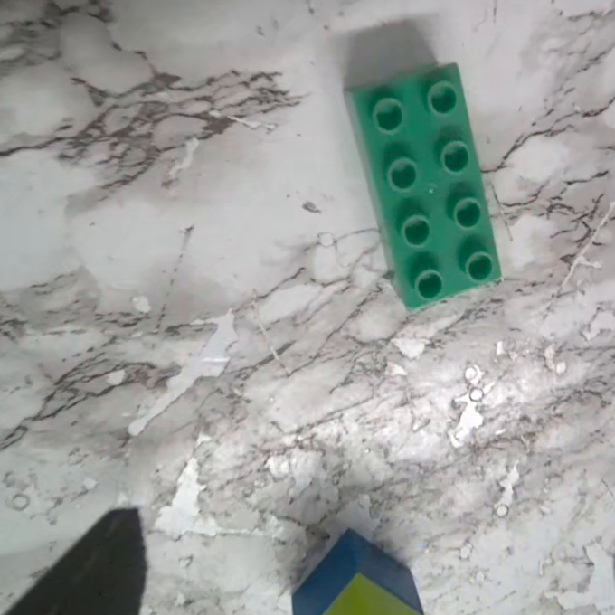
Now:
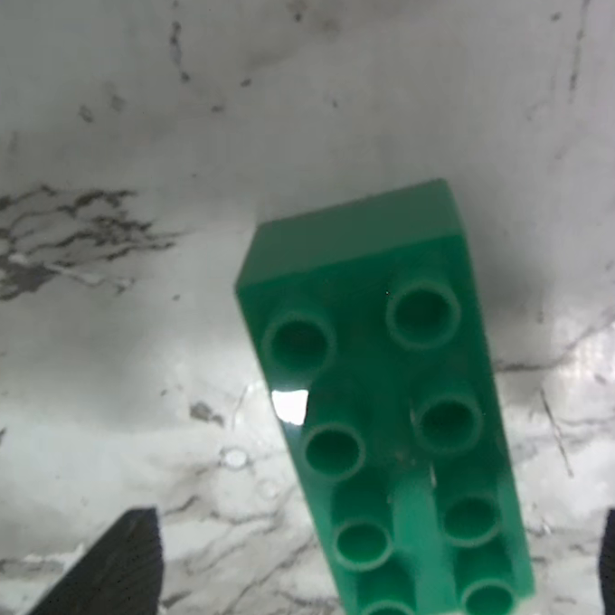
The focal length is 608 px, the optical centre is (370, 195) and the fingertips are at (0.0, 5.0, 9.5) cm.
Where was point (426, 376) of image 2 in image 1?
[440, 142]
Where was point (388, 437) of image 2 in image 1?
[422, 179]
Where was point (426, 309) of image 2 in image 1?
[445, 97]
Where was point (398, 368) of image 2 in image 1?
[433, 130]
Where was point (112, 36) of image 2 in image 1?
out of view
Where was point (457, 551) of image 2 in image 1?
[458, 248]
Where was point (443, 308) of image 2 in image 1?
[453, 96]
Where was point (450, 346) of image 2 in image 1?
[457, 114]
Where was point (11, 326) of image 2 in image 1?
[205, 156]
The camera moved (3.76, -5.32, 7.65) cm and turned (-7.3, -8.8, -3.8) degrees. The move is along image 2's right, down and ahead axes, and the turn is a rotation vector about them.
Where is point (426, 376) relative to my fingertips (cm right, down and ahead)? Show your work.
In image 1: (440, 142)
Lens distortion: small
Corrected for the turn = (440, 142) rotated by (7.3, 8.8, 3.8) degrees = (546, 68)
Shift in y = 68 − 376 = -308 px
Pixels from centre = 68 − 195 = -127 px
Depth = (focal length × move down − pixels from centre × move ahead) ÷ shift = (608 × (-5.32) − (-127) × 7.65) ÷ (-308) = (-3234.56 − (-971.55)) ÷ (-308) = -2263.01 ÷ (-308) = 7.3 cm
Right of the camera ≈ 0.7 cm
Down from the camera ≈ 2.0 cm
Offset = (right, down, depth) − fingertips = (0.7, 2.0, 7.3) − (0.0, 5.0, 9.5) = (0.7, -3.0, -2.2) cm
Between the fingers? no
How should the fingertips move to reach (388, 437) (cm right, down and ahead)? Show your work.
In image 1: (422, 179)
Lens distortion: small
Corrected for the turn = (422, 179) rotated by (7.3, 8.8, 3.8) degrees = (523, 106)
Shift in y = 106 − 437 = -331 px
Pixels from centre = 106 − 195 = -89 px
Depth = (focal length × move down − pixels from centre × move ahead) ÷ shift = (608 × (-5.32) − (-89) × 7.65) ÷ (-331) = (-3234.56 − (-680.85)) ÷ (-331) = -2553.71 ÷ (-331) = 7.7 cm
Right of the camera ≈ 0.2 cm
Down from the camera ≈ 2.9 cm
Offset = (right, down, depth) − fingertips = (0.2, 2.9, 7.7) − (0.0, 5.0, 9.5) = (0.2, -2.1, -1.8) cm
Between the fingers? no
